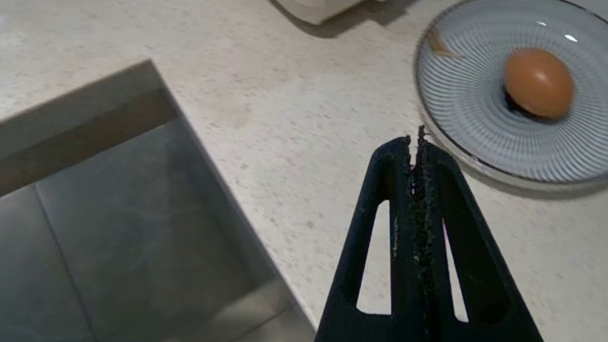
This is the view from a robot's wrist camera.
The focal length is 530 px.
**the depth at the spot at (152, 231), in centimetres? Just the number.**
129.3

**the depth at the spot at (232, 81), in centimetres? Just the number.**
43.0

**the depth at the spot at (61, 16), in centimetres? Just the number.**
47.2

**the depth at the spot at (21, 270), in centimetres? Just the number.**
126.0

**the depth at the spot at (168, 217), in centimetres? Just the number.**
131.1

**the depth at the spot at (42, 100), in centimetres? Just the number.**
42.7

